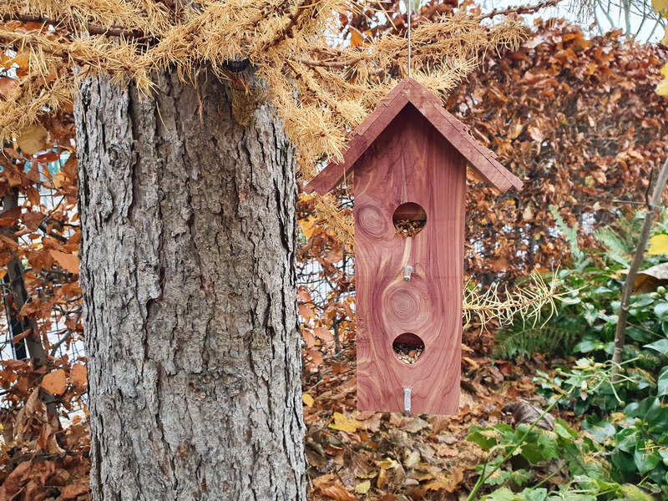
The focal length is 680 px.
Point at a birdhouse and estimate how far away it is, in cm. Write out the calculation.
Position in the image: (411, 246)
Endpoints: (408, 409), (411, 78)
Apparent size = sqrt((411 - 408)^2 + (409 - 78)^2) = 331 px
Actual size ≈ 41.4 cm
Distance = focal length * actual size / apparent size = 680 * 41.4 / 331 = 85.1 cm
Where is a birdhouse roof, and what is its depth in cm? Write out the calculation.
Position in the image: (435, 119)
Endpoints: (353, 136), (518, 178)
Apparent size = sqrt((518 - 353)^2 + (178 - 136)^2) = 170 px
Actual size ≈ 20.0 cm
Distance = focal length * actual size / apparent size = 680 * 20.0 / 170 = 80.0 cm
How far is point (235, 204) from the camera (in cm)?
88.9
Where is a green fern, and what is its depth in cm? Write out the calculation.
Position in the image: (534, 341)
Endpoints: (494, 346), (579, 336)
Apparent size = sqrt((579 - 494)^2 + (346 - 336)^2) = 86 px
Actual size ≈ 22.7 cm
Distance = focal length * actual size / apparent size = 680 * 22.7 / 86 = 179.5 cm
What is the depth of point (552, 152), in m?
1.915
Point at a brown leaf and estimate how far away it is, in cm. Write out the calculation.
Position in the image: (529, 414)
Endpoints: (505, 405), (554, 424)
Apparent size = sqrt((554 - 505)^2 + (424 - 405)^2) = 53 px
Actual size ≈ 10.9 cm
Distance = focal length * actual size / apparent size = 680 * 10.9 / 53 = 139.8 cm
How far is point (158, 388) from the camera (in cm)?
89.5
